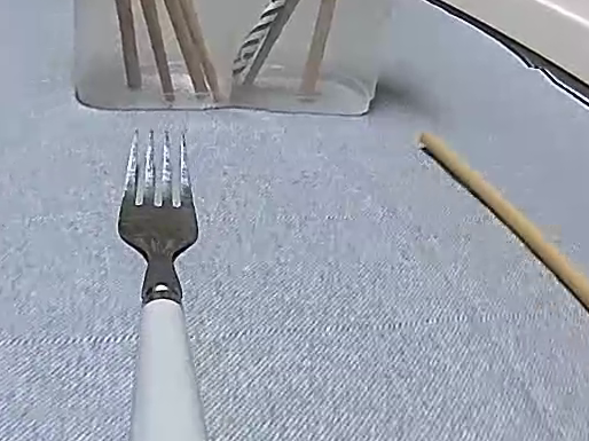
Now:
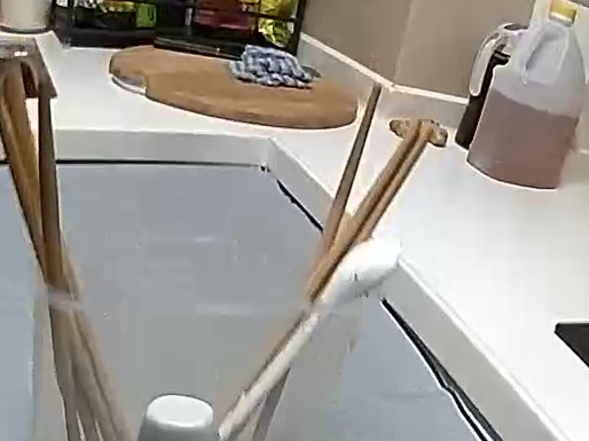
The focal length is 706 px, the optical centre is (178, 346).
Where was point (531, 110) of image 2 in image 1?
out of view
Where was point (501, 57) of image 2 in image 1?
out of view
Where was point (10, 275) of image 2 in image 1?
out of view
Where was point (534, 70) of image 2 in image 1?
out of view
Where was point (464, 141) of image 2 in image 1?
out of view
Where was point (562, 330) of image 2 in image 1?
out of view
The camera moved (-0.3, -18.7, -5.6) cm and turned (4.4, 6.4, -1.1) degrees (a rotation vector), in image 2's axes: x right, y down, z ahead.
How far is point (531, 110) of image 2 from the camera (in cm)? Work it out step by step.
In image 1: out of view, so can't triangulate
Depth ≈ 77.1 cm
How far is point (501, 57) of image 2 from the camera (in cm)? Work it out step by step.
In image 1: out of view, so can't triangulate
Depth ≈ 82.0 cm
